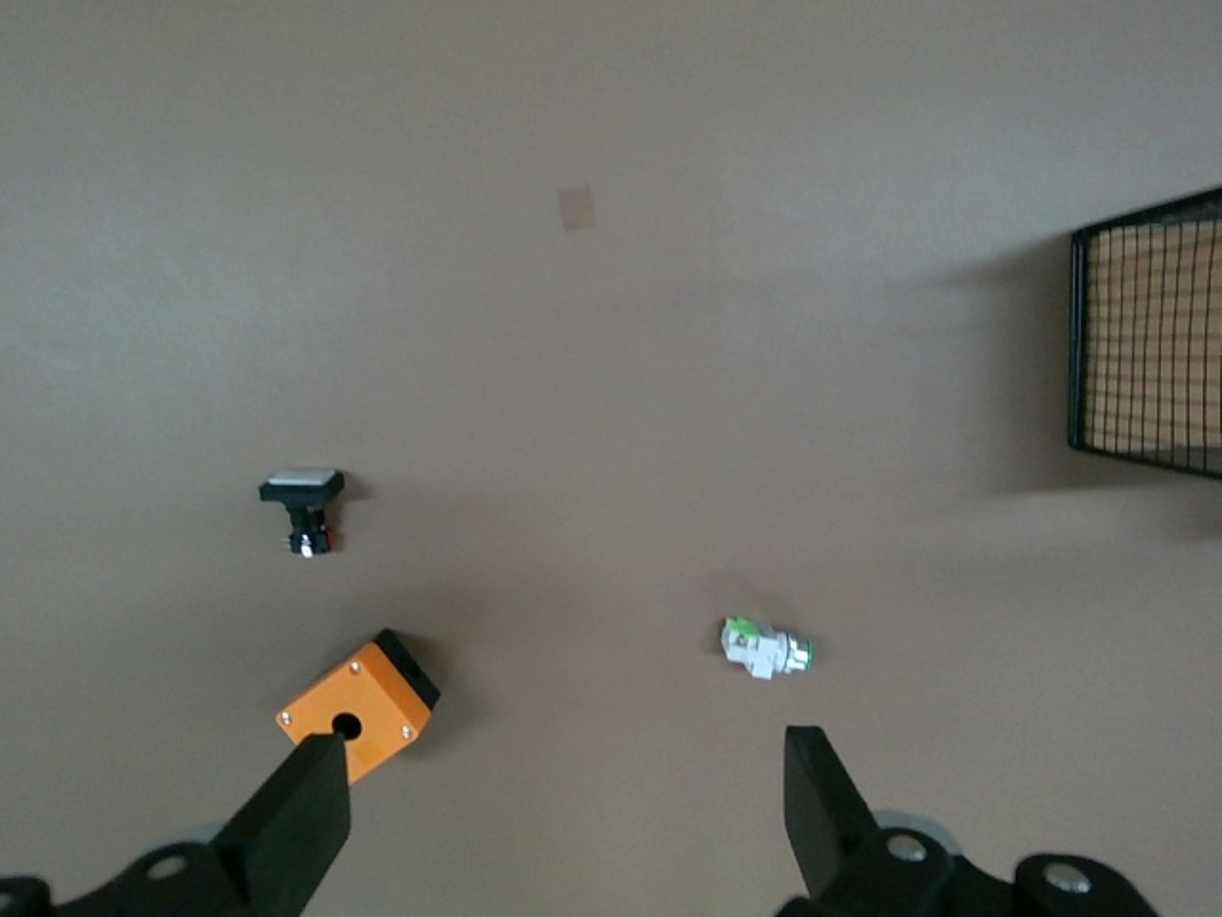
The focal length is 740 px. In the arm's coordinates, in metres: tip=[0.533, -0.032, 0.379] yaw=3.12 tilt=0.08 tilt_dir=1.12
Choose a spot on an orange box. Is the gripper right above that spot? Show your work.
Orange box: pixel (379, 696)
Spot straight below the gripper: (620, 466)
Offset right in the picture ≈ -0.169 m
Offset up in the picture ≈ -0.148 m
Picture right, in the arm's axes = (cos(yaw), sin(yaw)) = (cos(3.12), sin(3.12)) = (-1.000, 0.022)
Picture up, in the arm's axes = (-sin(yaw), cos(yaw)) = (-0.022, -1.000)
Move = offset right × picture right + offset up × picture up = -0.169 × (-1.000, 0.022) + (-0.148) × (-0.022, -1.000) = (0.172, 0.144) m
Goal = tip + move = (0.533, -0.032) + (0.172, 0.144) = (0.705, 0.112) m
Length of the move = √(0.172² + 0.144²) = 0.224 m
Lined up (within 0.02 m)? 0.224 ≥ 0.02, so no
